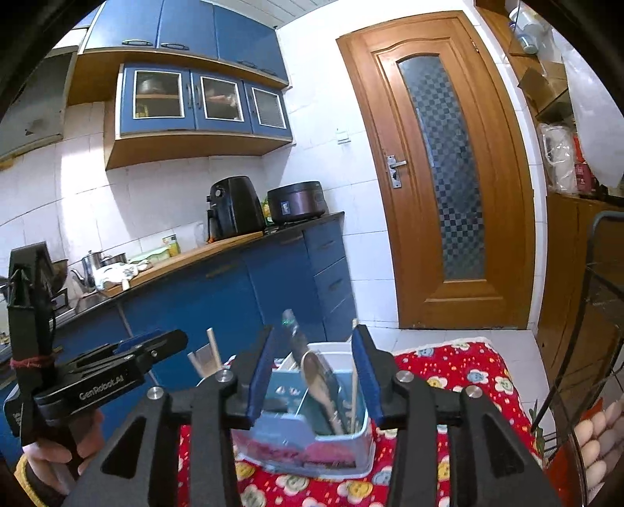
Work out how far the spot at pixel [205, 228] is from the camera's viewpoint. 1.210 m
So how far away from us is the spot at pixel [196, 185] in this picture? 1.171 m
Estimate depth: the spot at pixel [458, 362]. 0.337 m
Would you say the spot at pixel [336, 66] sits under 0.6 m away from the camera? no
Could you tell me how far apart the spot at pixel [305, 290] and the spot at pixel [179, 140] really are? 0.937 m
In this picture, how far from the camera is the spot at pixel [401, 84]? 0.933 m
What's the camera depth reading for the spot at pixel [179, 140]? 0.840 m
